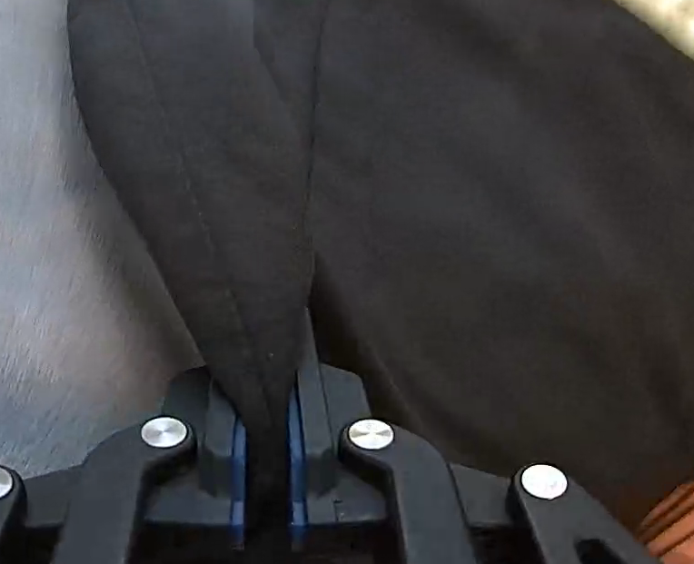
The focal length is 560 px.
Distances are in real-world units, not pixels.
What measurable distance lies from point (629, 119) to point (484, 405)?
0.203 meters

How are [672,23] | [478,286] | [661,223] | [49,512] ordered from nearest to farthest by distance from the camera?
[49,512]
[478,286]
[661,223]
[672,23]

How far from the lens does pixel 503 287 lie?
21.2 centimetres

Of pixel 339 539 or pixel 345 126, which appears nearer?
pixel 339 539

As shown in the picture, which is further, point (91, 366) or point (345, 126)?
point (345, 126)

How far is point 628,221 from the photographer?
0.256 meters

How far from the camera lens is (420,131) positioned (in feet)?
0.748

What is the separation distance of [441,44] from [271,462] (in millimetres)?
228

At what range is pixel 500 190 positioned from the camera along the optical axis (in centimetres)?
23.0

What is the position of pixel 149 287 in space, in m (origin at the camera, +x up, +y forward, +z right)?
(-0.003, 0.190, -0.070)

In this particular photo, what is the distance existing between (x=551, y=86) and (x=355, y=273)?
0.552ft

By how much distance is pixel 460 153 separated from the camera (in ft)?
0.758

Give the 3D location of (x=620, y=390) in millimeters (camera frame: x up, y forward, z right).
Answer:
(-49, 215, 117)

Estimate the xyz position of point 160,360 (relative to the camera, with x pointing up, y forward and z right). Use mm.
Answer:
(-29, 188, -64)

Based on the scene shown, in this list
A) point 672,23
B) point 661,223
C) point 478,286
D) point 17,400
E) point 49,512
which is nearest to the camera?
point 49,512

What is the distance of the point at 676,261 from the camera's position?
26.0 cm

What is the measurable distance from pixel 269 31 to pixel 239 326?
0.535 ft

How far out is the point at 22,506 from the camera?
0.062 m

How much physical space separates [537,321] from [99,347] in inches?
6.43

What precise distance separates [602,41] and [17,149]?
1.104 feet

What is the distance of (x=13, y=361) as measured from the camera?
0.539 feet

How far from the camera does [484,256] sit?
214 millimetres
